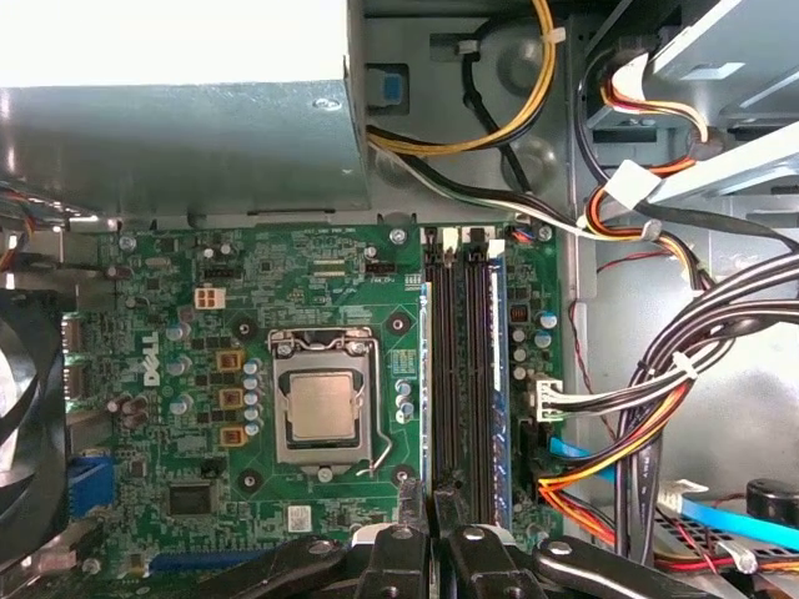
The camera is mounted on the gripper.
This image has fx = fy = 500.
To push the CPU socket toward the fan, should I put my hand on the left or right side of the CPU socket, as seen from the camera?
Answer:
right
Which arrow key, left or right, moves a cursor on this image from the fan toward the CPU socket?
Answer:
right
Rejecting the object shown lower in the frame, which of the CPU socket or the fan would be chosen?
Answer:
the CPU socket
